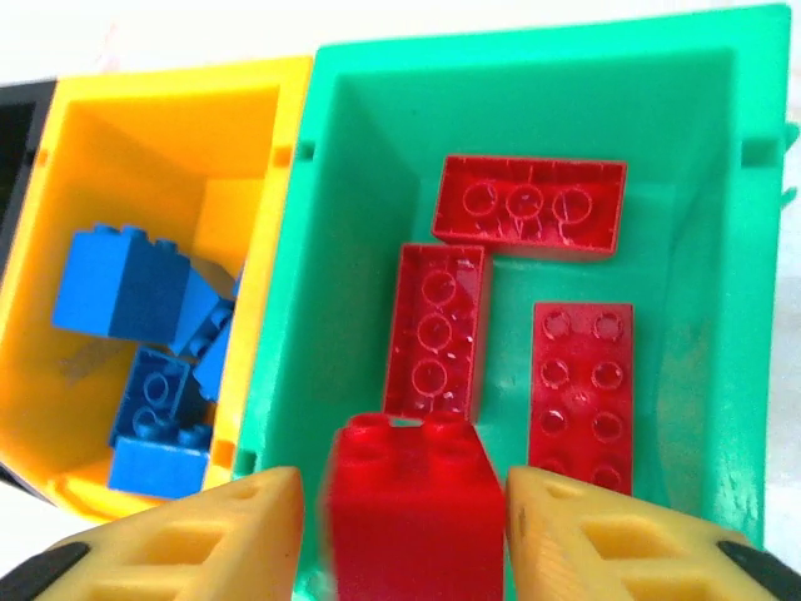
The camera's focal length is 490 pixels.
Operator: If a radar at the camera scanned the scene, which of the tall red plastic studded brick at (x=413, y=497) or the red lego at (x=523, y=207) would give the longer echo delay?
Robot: The red lego.
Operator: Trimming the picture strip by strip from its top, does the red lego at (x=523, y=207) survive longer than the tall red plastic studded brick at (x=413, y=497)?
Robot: No.
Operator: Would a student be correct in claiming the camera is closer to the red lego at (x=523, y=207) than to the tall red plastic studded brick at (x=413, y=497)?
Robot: No.
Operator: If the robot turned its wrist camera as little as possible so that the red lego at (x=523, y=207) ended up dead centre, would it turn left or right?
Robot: Right.
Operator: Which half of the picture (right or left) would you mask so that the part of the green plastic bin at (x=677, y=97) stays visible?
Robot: Left.
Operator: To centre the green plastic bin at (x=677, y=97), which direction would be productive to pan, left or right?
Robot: Right.
